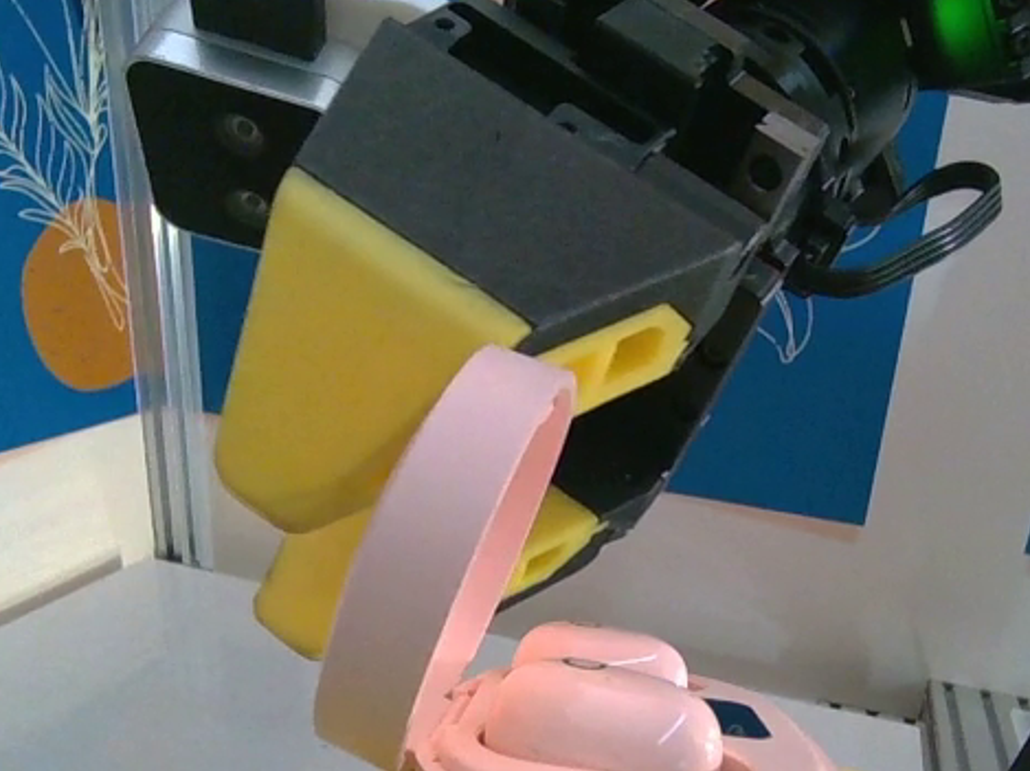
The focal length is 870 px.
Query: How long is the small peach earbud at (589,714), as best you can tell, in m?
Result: 0.020
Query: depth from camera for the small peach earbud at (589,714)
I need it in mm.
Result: 73
